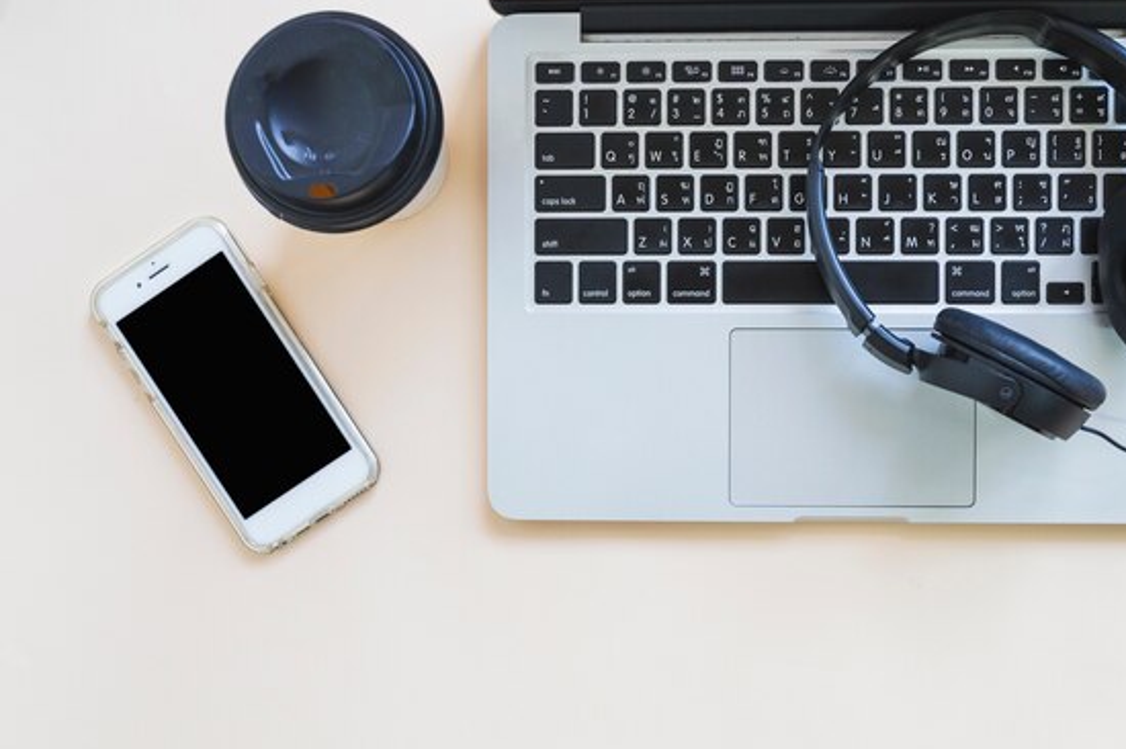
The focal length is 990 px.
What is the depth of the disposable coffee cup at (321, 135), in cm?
51.3
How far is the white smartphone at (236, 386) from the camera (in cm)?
58.3
